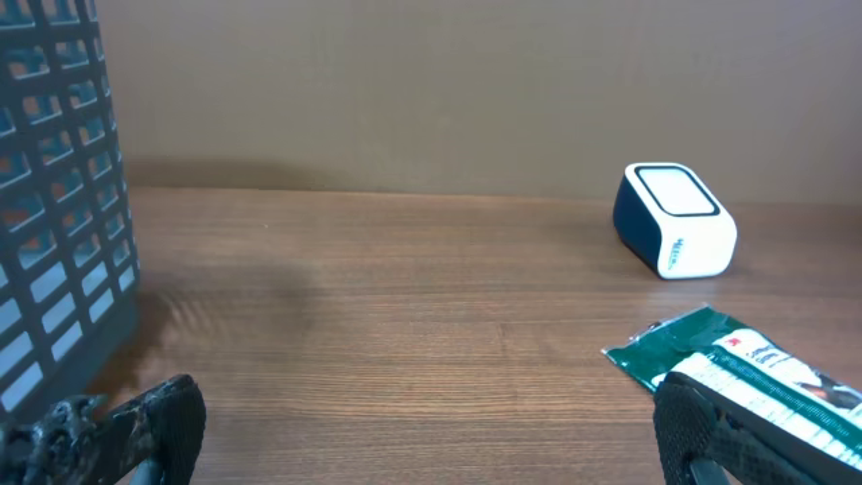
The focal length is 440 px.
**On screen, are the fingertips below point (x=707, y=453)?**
No.

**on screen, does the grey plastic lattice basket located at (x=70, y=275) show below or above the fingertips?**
Above.

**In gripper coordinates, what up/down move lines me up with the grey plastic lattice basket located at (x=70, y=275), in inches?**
2.4 inches down.

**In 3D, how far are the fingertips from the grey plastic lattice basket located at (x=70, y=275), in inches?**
11.0 inches.

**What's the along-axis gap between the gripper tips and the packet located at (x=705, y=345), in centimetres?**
21.0 centimetres.

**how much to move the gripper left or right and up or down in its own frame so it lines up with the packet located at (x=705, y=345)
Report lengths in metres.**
0.221 metres right and 0.157 metres down.

